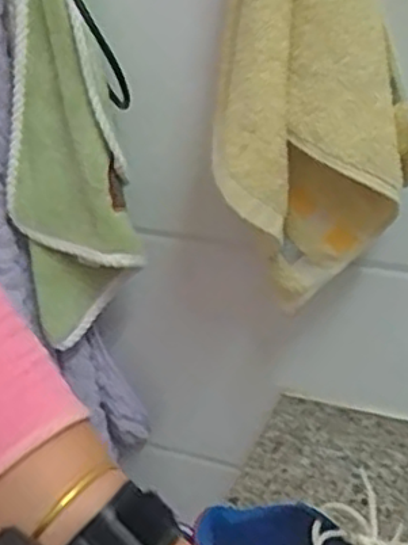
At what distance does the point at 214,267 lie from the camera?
82.3cm

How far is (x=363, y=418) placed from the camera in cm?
81.1

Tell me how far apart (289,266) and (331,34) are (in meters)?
0.212

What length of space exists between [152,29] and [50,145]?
0.635 feet

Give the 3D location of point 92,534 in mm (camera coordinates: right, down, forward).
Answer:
(-49, 115, 346)

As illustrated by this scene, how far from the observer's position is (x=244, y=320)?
83.7 centimetres

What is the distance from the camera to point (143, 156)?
91.7 centimetres

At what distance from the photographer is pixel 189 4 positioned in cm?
75.2

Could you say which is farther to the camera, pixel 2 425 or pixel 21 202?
pixel 21 202

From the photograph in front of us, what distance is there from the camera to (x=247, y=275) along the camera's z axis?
806 millimetres

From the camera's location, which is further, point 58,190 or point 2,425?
point 58,190

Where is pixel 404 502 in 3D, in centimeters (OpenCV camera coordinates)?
(18.3, 20.8, 70.7)

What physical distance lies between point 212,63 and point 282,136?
0.238 meters

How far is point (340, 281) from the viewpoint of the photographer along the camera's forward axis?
75.4 centimetres

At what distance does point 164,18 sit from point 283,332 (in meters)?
0.357

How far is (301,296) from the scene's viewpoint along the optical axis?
68.1 cm

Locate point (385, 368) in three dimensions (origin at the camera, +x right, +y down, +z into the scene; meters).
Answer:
(0.193, 0.100, 0.813)

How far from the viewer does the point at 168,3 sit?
76.8cm

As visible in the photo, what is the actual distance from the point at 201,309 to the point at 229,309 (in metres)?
0.036

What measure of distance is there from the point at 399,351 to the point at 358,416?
0.269ft
